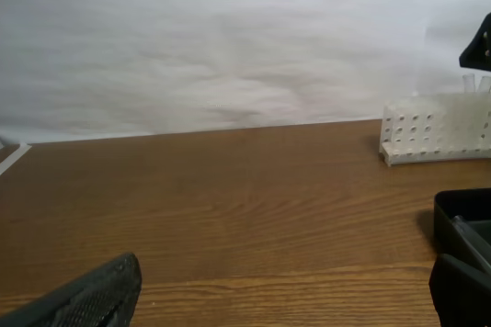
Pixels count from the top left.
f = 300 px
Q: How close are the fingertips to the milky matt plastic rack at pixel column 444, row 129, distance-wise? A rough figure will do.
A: Approximately 0.44 metres.
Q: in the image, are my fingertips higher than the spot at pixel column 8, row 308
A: Yes.
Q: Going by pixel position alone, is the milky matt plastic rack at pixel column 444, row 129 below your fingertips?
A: No.
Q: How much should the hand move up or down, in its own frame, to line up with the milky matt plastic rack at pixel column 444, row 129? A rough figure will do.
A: Down: 0.08 metres.
